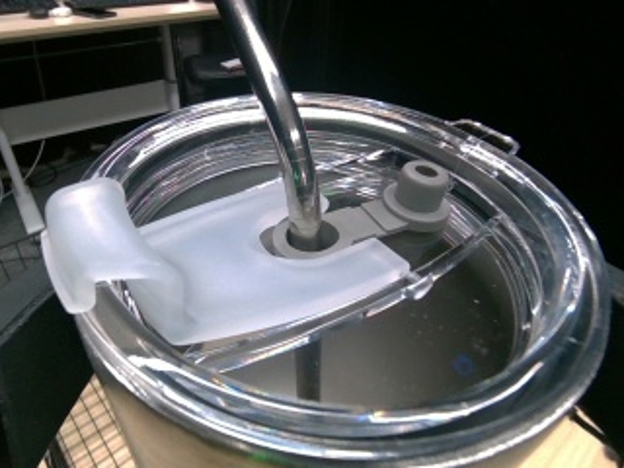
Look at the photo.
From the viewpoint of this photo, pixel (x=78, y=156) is 2082mm away.
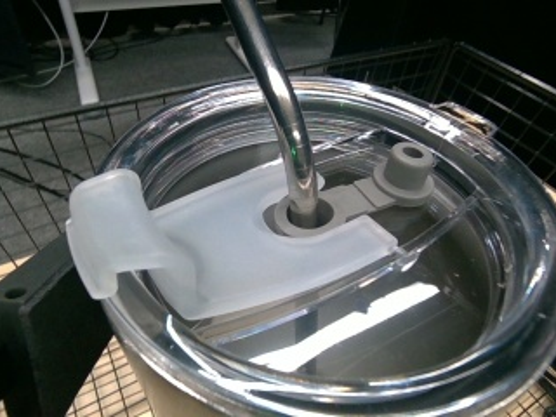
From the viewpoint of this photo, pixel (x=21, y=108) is 1496mm away.
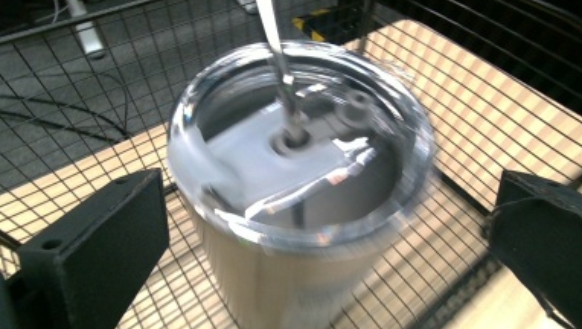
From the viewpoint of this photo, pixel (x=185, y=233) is 272mm away.
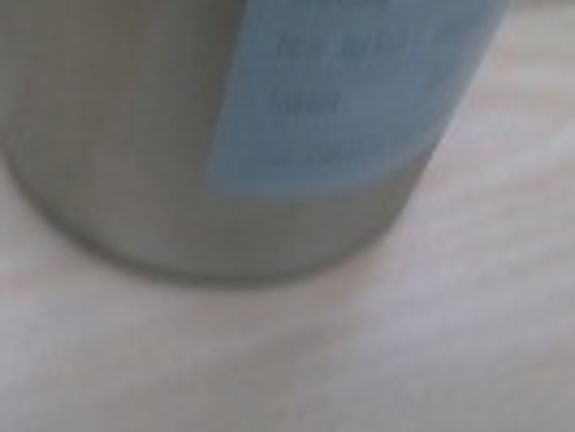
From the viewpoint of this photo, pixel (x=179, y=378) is 158mm away.
